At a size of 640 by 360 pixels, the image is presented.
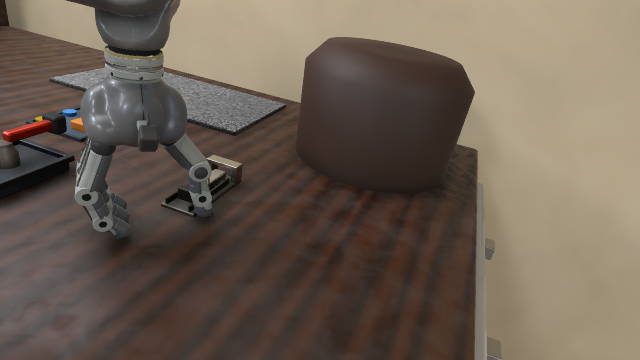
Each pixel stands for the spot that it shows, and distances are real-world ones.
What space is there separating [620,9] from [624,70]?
133 millimetres

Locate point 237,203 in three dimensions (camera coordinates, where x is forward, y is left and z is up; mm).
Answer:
(638, 126, -36)

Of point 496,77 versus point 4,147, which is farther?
point 496,77

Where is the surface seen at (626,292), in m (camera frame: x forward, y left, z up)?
(1.127, -0.830, -0.305)

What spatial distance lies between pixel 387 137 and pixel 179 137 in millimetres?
349

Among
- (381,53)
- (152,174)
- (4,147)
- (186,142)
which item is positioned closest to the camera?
(186,142)

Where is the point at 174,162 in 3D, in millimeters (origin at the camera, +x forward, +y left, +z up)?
(724, 253, 30)

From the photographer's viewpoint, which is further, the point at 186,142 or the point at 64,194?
the point at 64,194

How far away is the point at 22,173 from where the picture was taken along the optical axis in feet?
1.87

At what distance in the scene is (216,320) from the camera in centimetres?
42.9

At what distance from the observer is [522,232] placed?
1.16 m

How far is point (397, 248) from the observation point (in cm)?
59.9

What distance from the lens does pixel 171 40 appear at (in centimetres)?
130.3

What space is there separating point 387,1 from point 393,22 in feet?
0.17

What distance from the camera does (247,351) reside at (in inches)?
15.81

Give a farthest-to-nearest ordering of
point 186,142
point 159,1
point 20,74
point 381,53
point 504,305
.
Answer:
point 504,305
point 20,74
point 381,53
point 186,142
point 159,1

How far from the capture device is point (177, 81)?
3.675ft

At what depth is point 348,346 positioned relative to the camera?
1.400ft

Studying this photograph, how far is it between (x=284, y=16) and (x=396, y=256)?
82.7cm

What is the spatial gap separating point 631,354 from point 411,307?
110.1 cm

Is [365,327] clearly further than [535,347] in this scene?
No

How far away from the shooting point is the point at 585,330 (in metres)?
1.21

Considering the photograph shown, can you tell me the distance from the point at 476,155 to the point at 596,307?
0.60 meters
